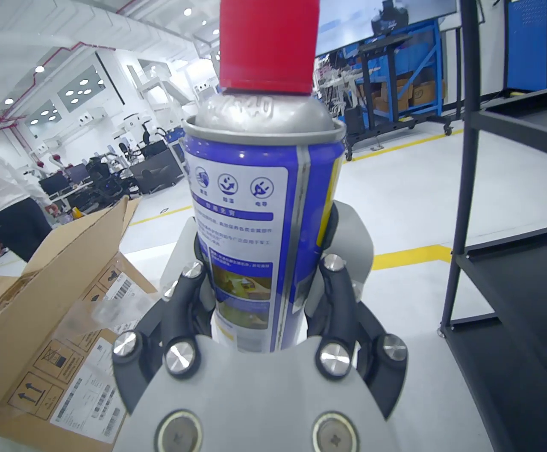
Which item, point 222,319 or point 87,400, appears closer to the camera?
point 222,319

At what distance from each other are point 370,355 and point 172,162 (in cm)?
457.4

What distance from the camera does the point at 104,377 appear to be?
0.25 m

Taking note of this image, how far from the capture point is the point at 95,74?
4.71 metres

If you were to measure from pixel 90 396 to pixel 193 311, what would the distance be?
11.88 inches

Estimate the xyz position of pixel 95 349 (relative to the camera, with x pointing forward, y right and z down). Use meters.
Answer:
(0.250, -0.218, 0.171)

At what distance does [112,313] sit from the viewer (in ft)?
0.92

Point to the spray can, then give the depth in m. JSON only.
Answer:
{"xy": [260, 192], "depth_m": 0.066}

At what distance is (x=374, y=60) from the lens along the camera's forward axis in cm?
211.1

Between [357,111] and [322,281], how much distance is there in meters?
2.58

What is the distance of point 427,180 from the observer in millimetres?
1466

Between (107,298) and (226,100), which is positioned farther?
(107,298)

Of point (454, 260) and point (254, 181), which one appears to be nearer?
point (254, 181)

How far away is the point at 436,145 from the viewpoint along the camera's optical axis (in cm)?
184.9

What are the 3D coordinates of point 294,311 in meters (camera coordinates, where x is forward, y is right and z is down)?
(0.099, 0.015, 0.046)

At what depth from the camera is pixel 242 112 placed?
64mm

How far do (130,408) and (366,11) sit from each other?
104.61 inches

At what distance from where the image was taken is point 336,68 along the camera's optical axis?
2560 mm
